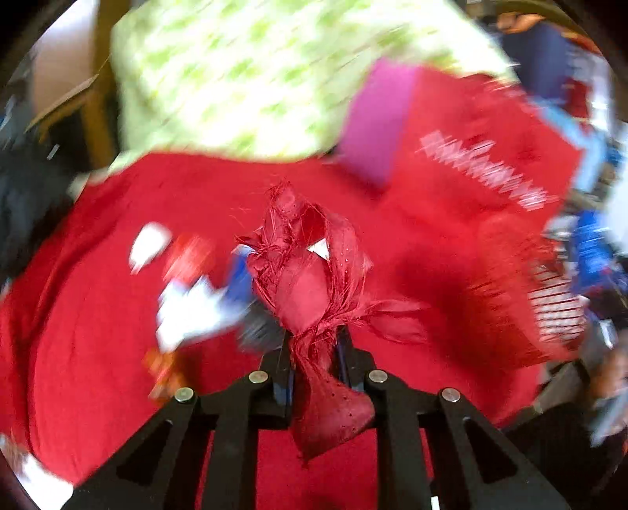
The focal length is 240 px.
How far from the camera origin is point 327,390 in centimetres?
7.7

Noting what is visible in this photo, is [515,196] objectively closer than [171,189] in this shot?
Yes

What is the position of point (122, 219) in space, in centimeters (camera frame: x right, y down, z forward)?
(-45.5, -11.8, 43.2)

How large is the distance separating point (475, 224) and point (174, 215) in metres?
0.61

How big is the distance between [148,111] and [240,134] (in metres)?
0.45

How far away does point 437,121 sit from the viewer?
0.32 metres

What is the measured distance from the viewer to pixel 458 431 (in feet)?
0.16

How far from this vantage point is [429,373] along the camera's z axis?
255 millimetres

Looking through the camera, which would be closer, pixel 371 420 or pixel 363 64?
pixel 371 420

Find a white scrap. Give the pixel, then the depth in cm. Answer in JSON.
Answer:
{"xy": [149, 243], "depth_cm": 33.9}

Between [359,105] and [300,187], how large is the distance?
0.31 meters

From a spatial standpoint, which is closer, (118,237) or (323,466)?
(323,466)

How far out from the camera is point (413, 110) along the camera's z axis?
1.090 feet

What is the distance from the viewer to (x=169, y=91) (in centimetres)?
57.2

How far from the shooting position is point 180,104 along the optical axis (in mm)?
612

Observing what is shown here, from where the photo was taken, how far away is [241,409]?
2.47 inches

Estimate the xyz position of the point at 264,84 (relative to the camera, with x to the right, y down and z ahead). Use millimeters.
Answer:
(-189, -712, 714)

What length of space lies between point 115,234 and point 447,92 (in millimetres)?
706
